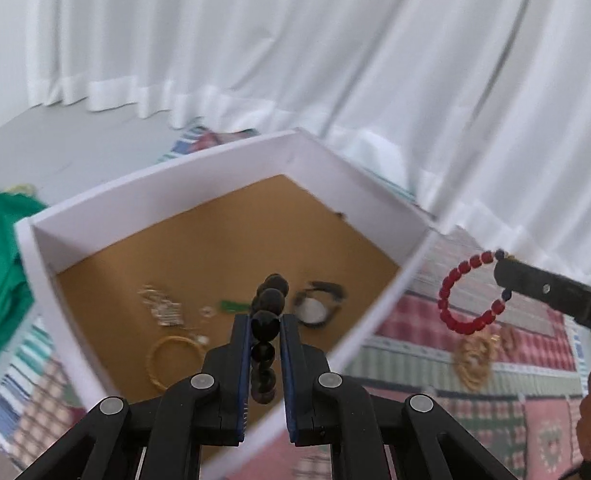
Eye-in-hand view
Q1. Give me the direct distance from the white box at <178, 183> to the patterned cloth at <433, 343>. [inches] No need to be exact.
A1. Roughly 17 in in a straight line.

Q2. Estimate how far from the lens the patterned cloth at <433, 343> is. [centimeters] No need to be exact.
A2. 40 cm or so.

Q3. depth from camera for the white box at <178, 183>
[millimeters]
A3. That's 375 mm.

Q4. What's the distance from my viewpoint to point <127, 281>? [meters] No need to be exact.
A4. Point <127, 281> sits about 0.32 m away.

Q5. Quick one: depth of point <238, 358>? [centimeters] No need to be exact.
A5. Looks like 9 cm.

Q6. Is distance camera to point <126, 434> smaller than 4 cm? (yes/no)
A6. No

